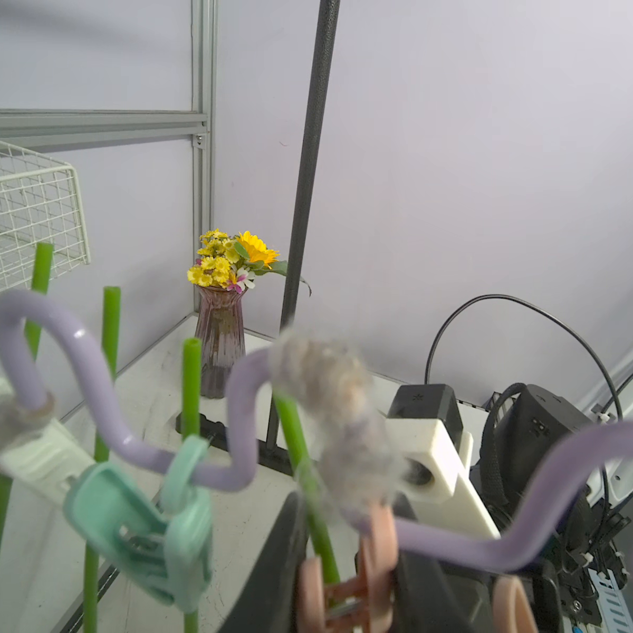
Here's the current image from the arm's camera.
Operator: How far apart are the jaw tips and the peach clothespin located at (320, 607)? Give it in cm.
Robot: The distance from the fingertips to the peach clothespin located at (320, 607) is 3.7 cm.
